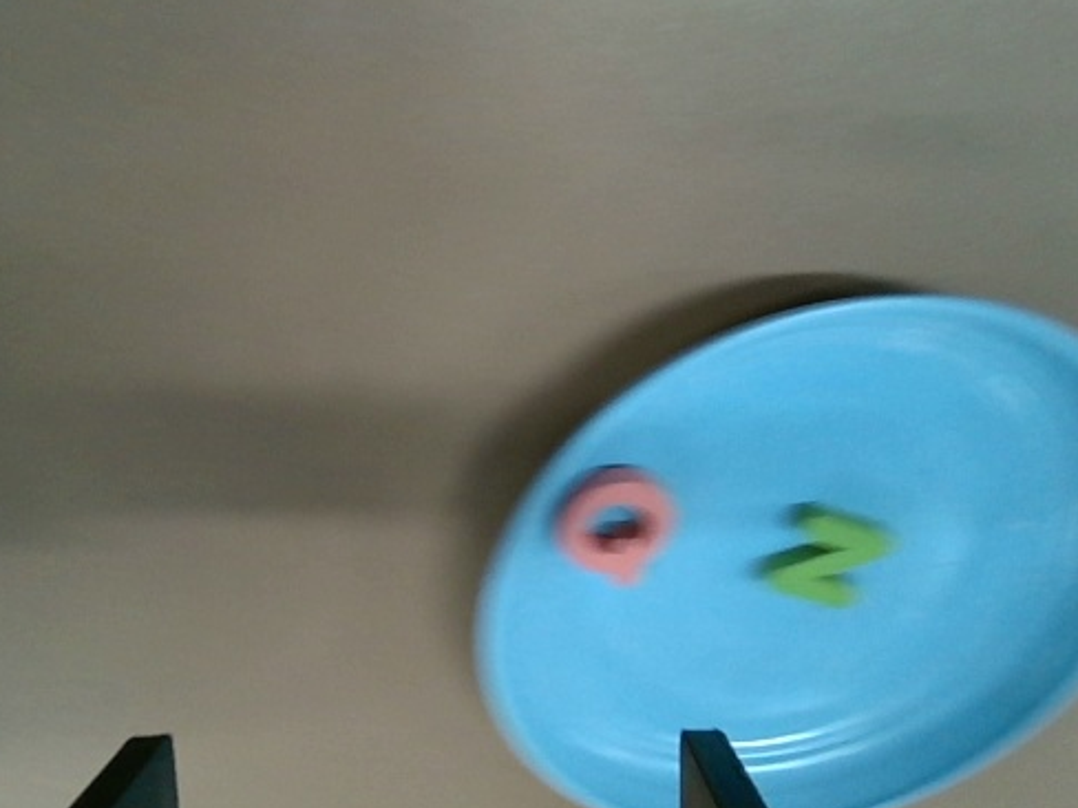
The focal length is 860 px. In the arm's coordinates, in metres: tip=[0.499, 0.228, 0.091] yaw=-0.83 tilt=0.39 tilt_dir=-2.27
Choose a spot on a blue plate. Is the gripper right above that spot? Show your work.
Blue plate: pixel (1010, 718)
Where the gripper would land: (426, 489)
Gap right in the picture ≈ 0.190 m
Gap up in the picture ≈ -0.087 m
Picture right, in the arm's axes = (cos(yaw), sin(yaw)) = (cos(-0.83), sin(-0.83)) = (0.675, -0.738)
Picture up, in the arm's axes = (-sin(yaw), cos(yaw)) = (0.738, 0.675)
Move = gap right × picture right + gap up × picture up = 0.190 × (0.675, -0.738) + (-0.087) × (0.738, 0.675) = (0.064, -0.199) m
Target = tip + move = (0.499, 0.228) + (0.064, -0.199) = (0.563, 0.029) m
Distance to move = √(0.064² + (-0.199)²) = 0.209 m
Lined up (within 0.02 m)? 0.209 ≥ 0.02, so no
